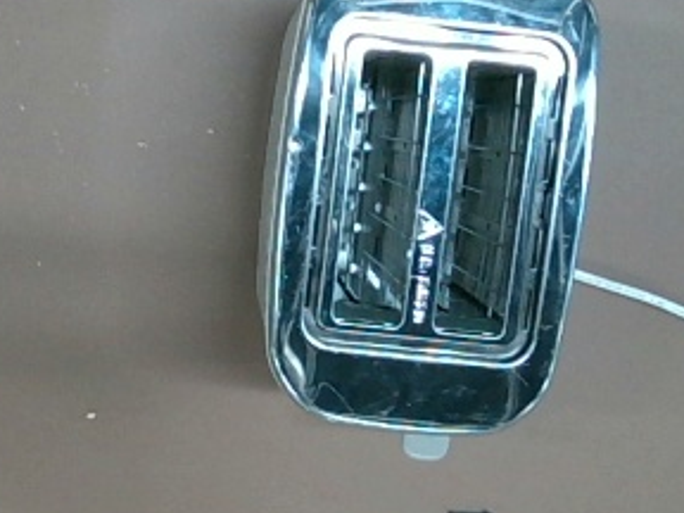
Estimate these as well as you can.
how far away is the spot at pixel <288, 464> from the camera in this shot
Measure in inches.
About 26.2 inches
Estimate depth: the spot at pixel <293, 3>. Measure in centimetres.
About 61.8 centimetres
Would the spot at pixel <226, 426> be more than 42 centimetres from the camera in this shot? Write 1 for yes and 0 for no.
1
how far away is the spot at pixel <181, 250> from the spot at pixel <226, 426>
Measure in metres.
About 0.130 metres
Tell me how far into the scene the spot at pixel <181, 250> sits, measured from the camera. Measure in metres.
About 0.634 metres
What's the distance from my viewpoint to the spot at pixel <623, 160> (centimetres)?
About 66.2 centimetres
